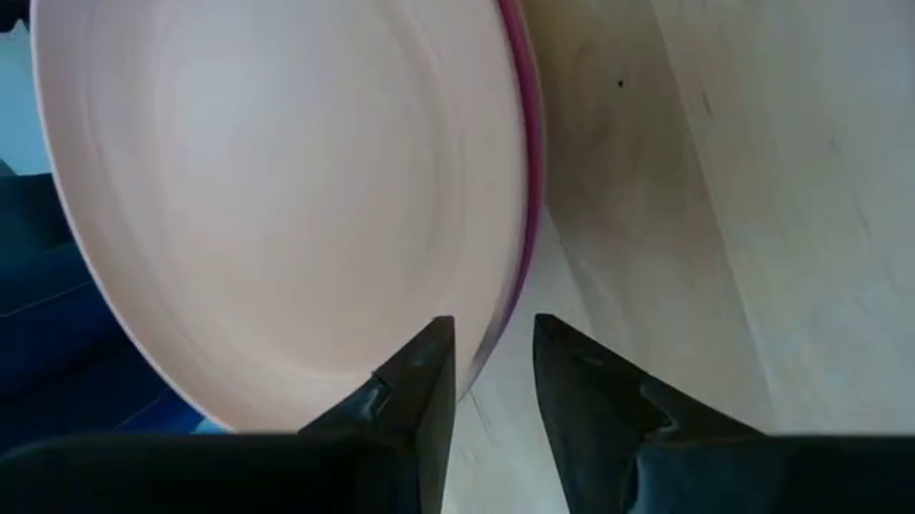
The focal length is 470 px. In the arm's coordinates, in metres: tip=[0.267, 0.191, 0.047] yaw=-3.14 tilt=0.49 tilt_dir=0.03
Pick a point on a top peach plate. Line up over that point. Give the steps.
Top peach plate: at (272, 200)
Where the gripper would land: (560, 267)
Offset right in the image ≈ -0.100 m
Offset up in the image ≈ 0.014 m
Image right, in the arm's axes = (cos(yaw), sin(yaw)) = (cos(-3.14), sin(-3.14)) = (-1.000, -0.002)
Image up, in the arm's axes = (-sin(yaw), cos(yaw)) = (0.002, -1.000)
Move = offset right × image right + offset up × image up = -0.100 × (-1.000, -0.002) + 0.014 × (0.002, -1.000) = (0.100, -0.014) m
Target = tip + move = (0.267, 0.191) + (0.100, -0.014) = (0.367, 0.177) m
Distance to move = √(0.100² + (-0.014)²) = 0.101 m
Lined up before the move (within 0.02 m)? 0.101 ≥ 0.02, so no
